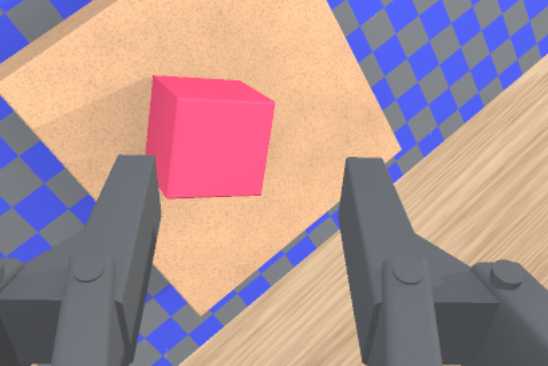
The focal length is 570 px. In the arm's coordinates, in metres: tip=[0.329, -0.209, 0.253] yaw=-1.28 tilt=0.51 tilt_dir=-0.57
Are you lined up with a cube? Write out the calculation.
Cube: at (208, 137)
Going straight down, the gripper lands at: (115, 52)
Error right in the picture ≈ 0.028 m
Error up in the picture ≈ -0.029 m
Picture right, in the arm's axes = (cos(yaw), sin(yaw)) = (cos(-1.28), sin(-1.28)) = (0.287, -0.958)
Picture up, in the arm's axes = (-sin(yaw), cos(yaw)) = (0.958, 0.287)
Move = error right × picture right + error up × picture up = 0.028 × (0.287, -0.958) + (-0.029) × (0.958, 0.287) = (-0.020, -0.035) m
Target = tip + move = (0.329, -0.209) + (-0.020, -0.035) = (0.309, -0.244) m
Length of the move = √((-0.020)² + (-0.035)²) = 0.040 m
Lined up (within 0.02 m)? 0.040 ≥ 0.02, so no
